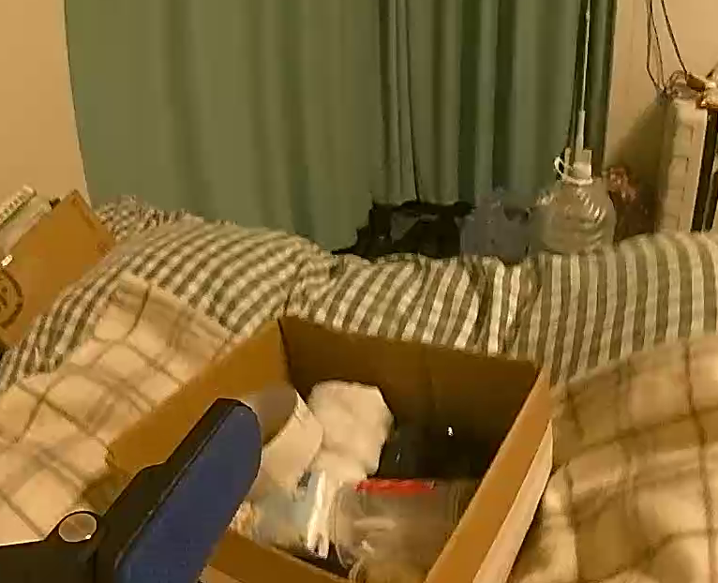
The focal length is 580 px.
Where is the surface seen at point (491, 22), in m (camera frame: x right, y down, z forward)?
(0.485, -1.052, 2.052)

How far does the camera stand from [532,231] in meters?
1.80

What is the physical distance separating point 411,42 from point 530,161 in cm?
70.0

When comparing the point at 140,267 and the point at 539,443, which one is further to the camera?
the point at 140,267

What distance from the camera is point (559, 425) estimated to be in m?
0.39

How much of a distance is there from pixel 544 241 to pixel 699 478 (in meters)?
1.50

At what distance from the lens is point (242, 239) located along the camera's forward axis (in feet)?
2.10

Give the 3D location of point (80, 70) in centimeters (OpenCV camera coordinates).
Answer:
(-54.1, -38.0, 93.2)

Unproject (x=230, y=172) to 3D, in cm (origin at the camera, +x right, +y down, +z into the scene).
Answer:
(-33.5, -29.0, 142.9)

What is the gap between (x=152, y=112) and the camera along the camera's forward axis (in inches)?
45.26

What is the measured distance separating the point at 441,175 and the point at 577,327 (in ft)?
6.82

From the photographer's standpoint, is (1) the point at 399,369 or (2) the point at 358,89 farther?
(2) the point at 358,89

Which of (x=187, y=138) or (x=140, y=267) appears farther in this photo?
(x=187, y=138)

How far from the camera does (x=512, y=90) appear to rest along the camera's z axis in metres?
2.13

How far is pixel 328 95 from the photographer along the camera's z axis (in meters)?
1.86

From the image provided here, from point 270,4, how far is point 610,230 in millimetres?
1222

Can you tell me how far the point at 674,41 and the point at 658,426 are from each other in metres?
2.03

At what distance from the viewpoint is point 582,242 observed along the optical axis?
1.64m

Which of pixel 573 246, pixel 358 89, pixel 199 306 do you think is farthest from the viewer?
pixel 358 89

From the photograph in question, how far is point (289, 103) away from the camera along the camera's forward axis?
1.67 m

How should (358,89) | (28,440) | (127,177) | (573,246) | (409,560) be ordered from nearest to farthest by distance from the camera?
(409,560)
(28,440)
(127,177)
(573,246)
(358,89)

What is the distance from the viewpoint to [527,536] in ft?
1.09

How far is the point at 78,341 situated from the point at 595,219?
1.49 metres
